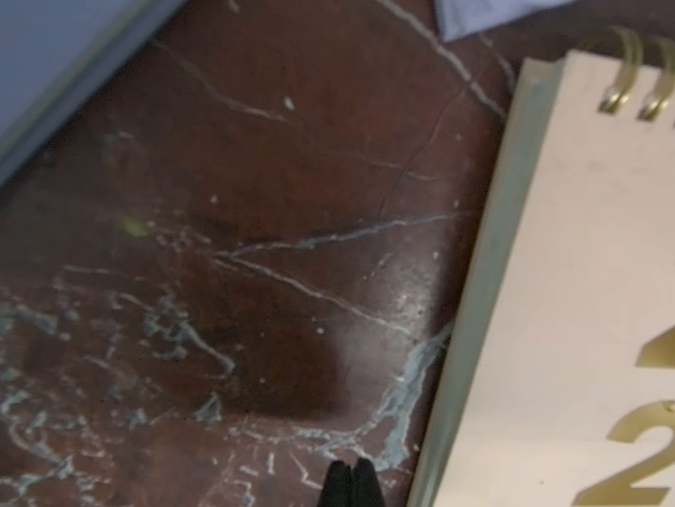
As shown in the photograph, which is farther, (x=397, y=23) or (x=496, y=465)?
(x=496, y=465)

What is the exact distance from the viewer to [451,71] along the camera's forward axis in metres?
0.081

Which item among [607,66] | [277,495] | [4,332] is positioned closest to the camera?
[607,66]

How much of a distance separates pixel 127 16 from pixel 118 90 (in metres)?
0.017

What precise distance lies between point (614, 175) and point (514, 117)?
0.021 metres

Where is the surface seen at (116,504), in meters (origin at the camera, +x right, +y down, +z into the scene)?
(-0.058, 0.062, 0.114)

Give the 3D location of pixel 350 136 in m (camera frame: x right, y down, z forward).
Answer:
(0.003, -0.022, 0.084)

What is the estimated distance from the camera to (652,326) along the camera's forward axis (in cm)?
9.4

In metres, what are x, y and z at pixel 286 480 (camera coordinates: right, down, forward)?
(-0.014, 0.058, 0.118)

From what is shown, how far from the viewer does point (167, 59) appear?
2.98 inches

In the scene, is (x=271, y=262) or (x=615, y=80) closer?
(x=615, y=80)

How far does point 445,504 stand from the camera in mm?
109

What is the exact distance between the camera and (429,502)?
0.364ft

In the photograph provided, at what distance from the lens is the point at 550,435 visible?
10.3cm

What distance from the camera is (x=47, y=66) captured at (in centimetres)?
6.2

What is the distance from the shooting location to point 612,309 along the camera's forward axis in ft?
0.296

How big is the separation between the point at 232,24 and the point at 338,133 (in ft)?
0.087

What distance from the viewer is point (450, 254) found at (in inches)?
3.81

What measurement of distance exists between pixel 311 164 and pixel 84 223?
1.85 inches

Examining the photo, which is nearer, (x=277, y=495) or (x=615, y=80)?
(x=615, y=80)

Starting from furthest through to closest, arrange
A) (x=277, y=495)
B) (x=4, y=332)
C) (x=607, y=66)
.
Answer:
(x=277, y=495) → (x=4, y=332) → (x=607, y=66)
